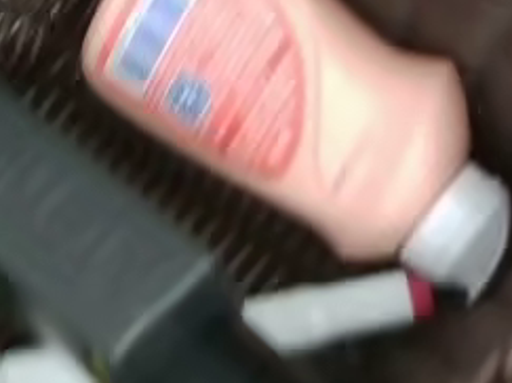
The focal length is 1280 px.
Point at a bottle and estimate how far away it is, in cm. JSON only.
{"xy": [220, 45], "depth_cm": 28.7}
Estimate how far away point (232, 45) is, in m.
0.286
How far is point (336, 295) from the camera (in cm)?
30.9
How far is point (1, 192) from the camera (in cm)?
27.6
